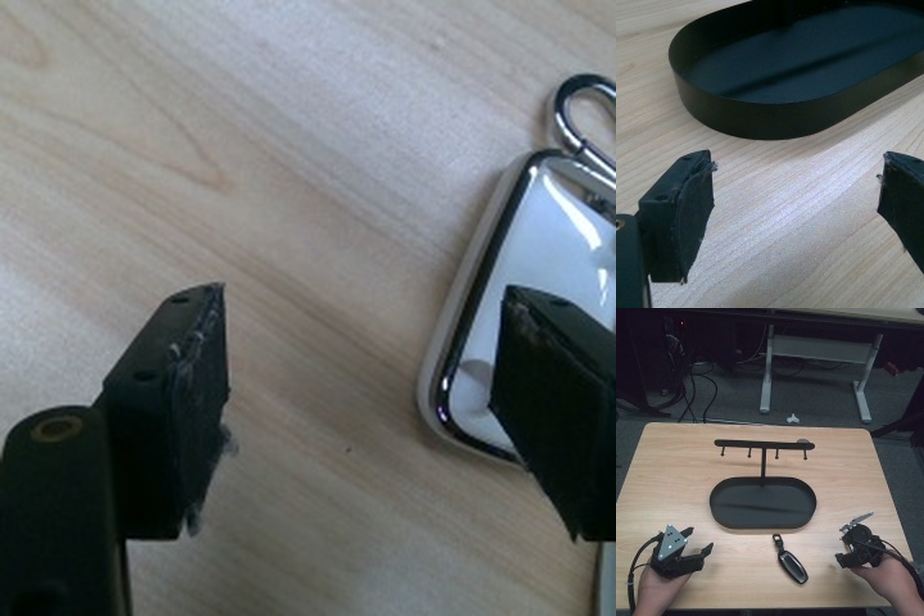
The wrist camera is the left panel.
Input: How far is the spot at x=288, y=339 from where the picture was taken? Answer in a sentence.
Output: I'd estimate 13.0 cm.
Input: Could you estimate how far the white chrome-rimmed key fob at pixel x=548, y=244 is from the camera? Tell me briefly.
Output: Depth: 12.1 cm.
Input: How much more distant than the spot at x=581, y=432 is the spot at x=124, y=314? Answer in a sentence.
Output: The gap is 5.3 cm.
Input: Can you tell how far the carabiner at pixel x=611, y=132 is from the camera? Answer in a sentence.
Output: It's about 13.5 cm away.
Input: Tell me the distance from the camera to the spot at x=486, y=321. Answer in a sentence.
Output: The spot at x=486, y=321 sits about 12.1 cm away.
